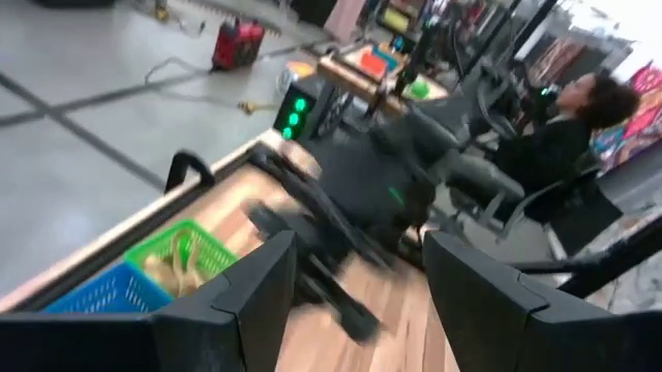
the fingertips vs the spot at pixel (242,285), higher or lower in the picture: Higher.
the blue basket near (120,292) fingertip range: 44.4 centimetres.
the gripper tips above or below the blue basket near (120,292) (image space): Above.
